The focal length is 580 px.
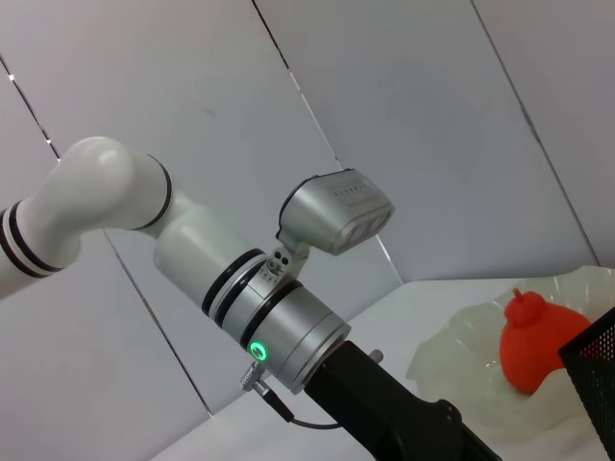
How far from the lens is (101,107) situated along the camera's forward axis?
0.88 meters

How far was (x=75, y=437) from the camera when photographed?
0.84 metres

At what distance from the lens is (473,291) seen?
0.83 metres

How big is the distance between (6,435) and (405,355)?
1.819 ft

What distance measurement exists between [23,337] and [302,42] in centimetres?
60.6

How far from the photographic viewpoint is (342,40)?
33.96 inches

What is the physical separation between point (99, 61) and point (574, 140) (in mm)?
670

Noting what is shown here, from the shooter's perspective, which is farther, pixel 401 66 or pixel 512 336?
pixel 401 66

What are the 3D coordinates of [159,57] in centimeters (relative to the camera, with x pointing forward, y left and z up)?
(91.5, 24.2, 27.3)

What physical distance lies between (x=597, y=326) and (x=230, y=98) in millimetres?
736

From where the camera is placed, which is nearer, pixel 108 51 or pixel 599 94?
pixel 599 94

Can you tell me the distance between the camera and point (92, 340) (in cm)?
85.2

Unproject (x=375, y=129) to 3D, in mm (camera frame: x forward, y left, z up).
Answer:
(903, -95, 159)

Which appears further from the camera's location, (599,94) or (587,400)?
(599,94)

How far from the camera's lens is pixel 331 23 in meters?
0.86

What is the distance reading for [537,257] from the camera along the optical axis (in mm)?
773

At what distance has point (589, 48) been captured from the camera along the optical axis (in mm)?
575

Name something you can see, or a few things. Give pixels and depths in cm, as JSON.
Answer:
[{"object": "dish", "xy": [471, 370], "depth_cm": 56.8}]
